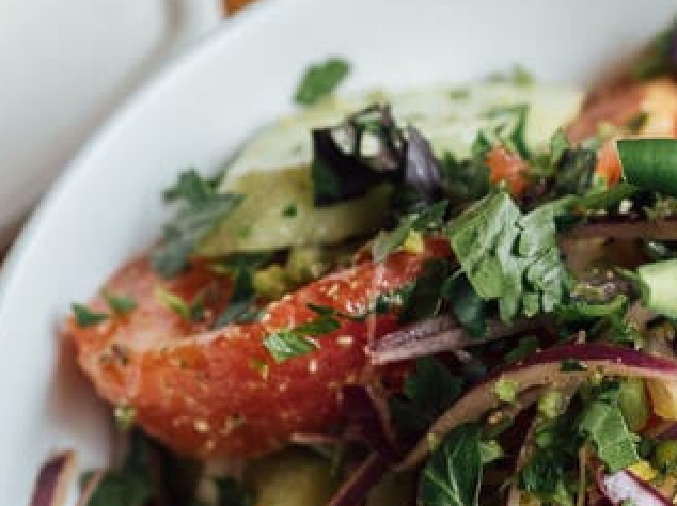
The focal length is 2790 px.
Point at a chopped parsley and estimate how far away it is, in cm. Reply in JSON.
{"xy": [511, 255], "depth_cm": 44.1}
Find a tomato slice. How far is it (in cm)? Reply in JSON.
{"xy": [238, 355], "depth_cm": 45.7}
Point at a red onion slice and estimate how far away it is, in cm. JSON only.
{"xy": [575, 374], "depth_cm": 43.3}
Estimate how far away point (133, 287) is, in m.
0.491
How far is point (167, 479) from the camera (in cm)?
50.2
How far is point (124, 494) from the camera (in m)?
0.493
